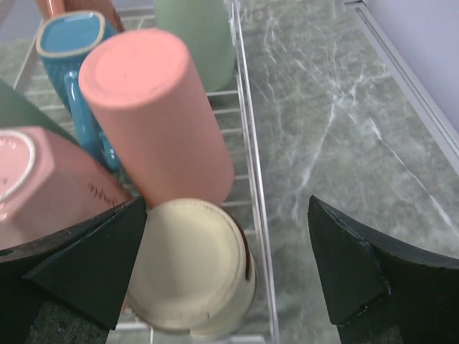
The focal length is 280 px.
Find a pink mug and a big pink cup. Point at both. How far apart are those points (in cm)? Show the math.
Pink mug: pixel (54, 188), depth ~ 14.5 cm
Big pink cup: pixel (140, 85), depth ~ 13.7 cm
Difference in the image plane ~ 6.9 cm
Depth difference = 14.5 - 13.7 = 0.8 cm
Total distance = sqrt(difference in the image plane**2 + depth difference**2) = sqrt(6.9**2 + 0.8**2) = 6.9 cm
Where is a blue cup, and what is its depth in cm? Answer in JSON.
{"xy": [67, 37], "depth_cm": 20.3}
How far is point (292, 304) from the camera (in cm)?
24.3
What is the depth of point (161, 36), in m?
0.155
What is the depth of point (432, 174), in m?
0.297
